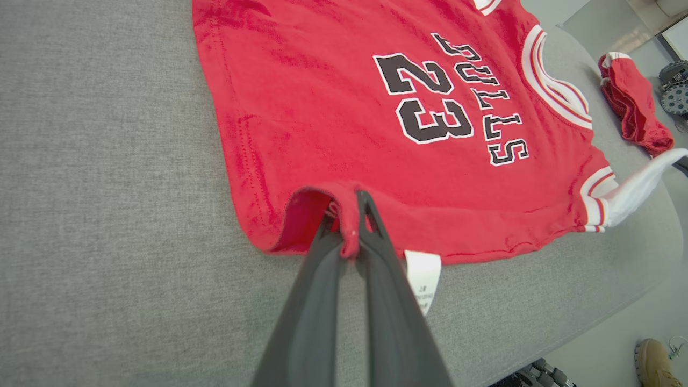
Q: As seen in the photo, which lies farther from the camera: point (190, 326) or point (105, 74)?
A: Point (105, 74)
Q: What's the z-distance of point (519, 199) from the camera?
A: 0.246 m
Q: Report the point-to-point distance between point (519, 199) and point (105, 74).
A: 0.340 m
Q: how far away is point (113, 82) from the camera in this shot
A: 0.156 m
